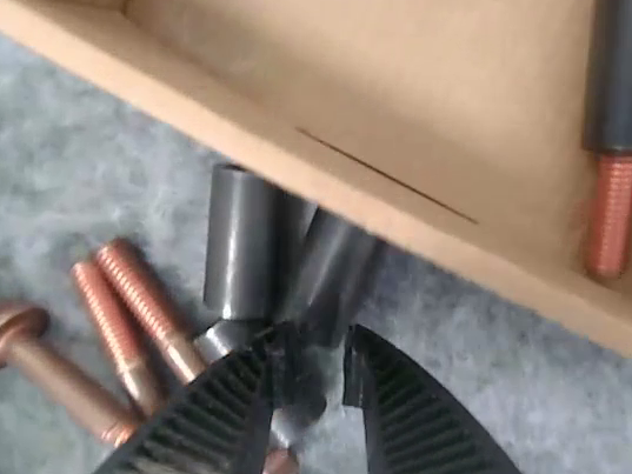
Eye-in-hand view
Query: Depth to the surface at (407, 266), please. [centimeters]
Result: 15 cm from the camera.
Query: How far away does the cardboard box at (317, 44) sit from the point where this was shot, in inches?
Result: It's about 5 in away.
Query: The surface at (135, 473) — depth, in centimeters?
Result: It's 8 cm away.
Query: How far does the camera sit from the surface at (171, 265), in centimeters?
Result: Estimated at 15 cm.
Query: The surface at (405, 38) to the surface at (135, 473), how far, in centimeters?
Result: Somewhere around 11 cm.
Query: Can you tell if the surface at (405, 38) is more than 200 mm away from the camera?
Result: No
